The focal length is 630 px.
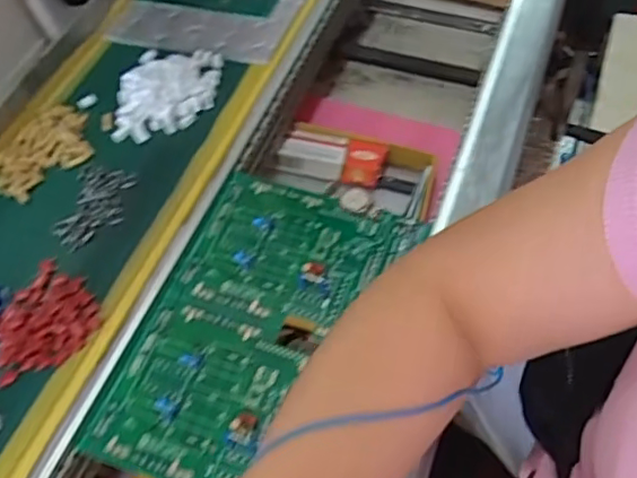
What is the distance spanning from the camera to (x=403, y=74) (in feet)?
2.324

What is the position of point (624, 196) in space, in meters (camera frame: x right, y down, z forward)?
(0.124, -0.017, 0.245)

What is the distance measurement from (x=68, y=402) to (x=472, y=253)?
29.6cm

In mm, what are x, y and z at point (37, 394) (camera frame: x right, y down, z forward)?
(-185, 103, 439)

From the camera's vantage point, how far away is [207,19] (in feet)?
2.042

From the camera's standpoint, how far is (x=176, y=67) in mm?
573

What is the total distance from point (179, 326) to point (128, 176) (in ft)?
0.462

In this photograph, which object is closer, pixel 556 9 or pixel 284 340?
pixel 284 340

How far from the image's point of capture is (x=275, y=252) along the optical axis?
49.6 cm

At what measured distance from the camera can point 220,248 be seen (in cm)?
50.4

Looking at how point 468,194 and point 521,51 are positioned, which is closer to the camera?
point 468,194

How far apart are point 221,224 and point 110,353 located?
0.418 feet

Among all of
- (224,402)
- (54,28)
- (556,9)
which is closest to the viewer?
(224,402)

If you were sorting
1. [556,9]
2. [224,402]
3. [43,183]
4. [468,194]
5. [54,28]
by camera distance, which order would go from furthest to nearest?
[54,28], [556,9], [43,183], [468,194], [224,402]

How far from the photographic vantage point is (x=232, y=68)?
1.941 feet

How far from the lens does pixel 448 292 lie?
12.35 inches

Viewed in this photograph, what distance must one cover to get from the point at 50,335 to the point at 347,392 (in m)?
0.250

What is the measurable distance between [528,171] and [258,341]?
1.839 ft

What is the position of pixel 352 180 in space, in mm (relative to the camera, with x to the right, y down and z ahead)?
(34, -57, 606)

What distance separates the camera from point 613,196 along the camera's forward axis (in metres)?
0.249

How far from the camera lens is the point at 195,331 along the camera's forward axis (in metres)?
0.469

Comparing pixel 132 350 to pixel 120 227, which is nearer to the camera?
pixel 132 350

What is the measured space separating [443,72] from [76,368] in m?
0.464
